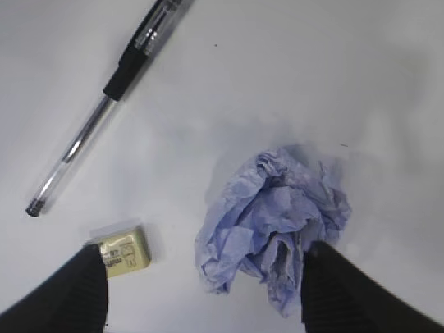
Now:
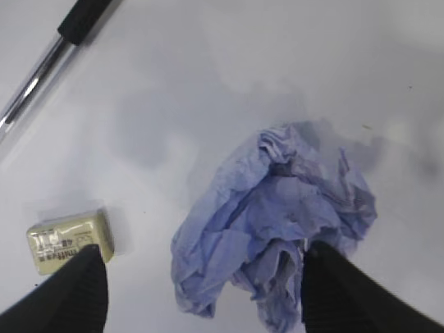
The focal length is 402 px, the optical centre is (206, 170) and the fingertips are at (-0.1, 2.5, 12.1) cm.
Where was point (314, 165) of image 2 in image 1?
[301, 175]
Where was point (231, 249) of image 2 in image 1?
[239, 240]
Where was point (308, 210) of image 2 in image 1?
[296, 208]
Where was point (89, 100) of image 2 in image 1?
[127, 141]
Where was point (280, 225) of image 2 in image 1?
[276, 222]
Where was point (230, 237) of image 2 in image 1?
[237, 231]
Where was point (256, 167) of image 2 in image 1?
[255, 179]
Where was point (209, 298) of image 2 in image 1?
[225, 278]
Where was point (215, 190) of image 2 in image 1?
[224, 198]
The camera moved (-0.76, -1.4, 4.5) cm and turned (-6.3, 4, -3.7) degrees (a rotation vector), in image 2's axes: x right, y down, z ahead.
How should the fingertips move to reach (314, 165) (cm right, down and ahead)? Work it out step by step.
In image 1: (301, 175)
Lens distortion: small
With the camera's turn undone = (301, 175) rotated by (6.3, -4, 3.7) degrees = (273, 136)
Disparity in x = 273 - 314 = -41 px
Pixels from centre = 273 - 206 = 67 px
Depth = (focal length × move right - pixels from centre × move ahead) / disparity = (402 × (-0.76) - 67 × 4.5) / (-41) = (-305.52 - 301.5) / (-41) = -607.02 / (-41) = 14.8 cm
Right of the camera = (x - centre x) × depth / focal length = (314 - 206) × 14.8 / 402 = 4.0 cm
Down from the camera = (y - centre y) × depth / focal length = (165 - 170) × 14.8 / 402 = -0.2 cm
From the fingertips = (right, down, depth) - fingertips = (4.0, -0.2, 14.8) - (-0.1, 2.5, 12.1) = (4.1, -2.7, 2.7) cm
Between the fingers? no
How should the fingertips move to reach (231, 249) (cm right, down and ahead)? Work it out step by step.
In image 1: (239, 240)
Lens distortion: small
With the camera's turn undone = (239, 240) rotated by (6.3, -4, 3.7) degrees = (208, 196)
Disparity in y = 196 - 249 = -53 px
Pixels from centre = 196 - 170 = 26 px
Depth = (focal length × move down - pixels from centre × move ahead) / disparity = (402 × (-1.4) - 26 × 4.5) / (-53) = (-562.8 - 117) / (-53) = -679.8 / (-53) = 12.8 cm
Right of the camera = (x - centre x) × depth / focal length = (231 - 206) × 12.8 / 402 = 0.8 cm
Down from the camera = (y - centre y) × depth / focal length = (249 - 170) × 12.8 / 402 = 2.5 cm
From the fingertips = (right, down, depth) - fingertips = (0.8, 2.5, 12.8) - (-0.1, 2.5, 12.1) = (0.9, 0.0, 0.7) cm
Between the fingers? maybe
